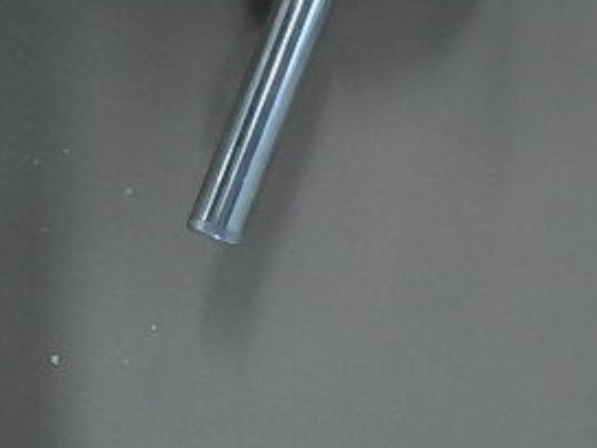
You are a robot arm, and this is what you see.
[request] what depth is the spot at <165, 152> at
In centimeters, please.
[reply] It's about 37.1 cm away.
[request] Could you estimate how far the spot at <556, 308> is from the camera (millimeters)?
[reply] The camera is 380 mm from the spot at <556, 308>.
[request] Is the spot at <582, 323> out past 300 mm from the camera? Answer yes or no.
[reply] Yes.
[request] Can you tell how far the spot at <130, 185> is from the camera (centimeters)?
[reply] Somewhere near 37.0 cm.
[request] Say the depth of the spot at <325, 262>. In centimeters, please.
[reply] About 37.5 cm.
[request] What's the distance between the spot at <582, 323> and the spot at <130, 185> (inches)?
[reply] Roughly 6.9 in.
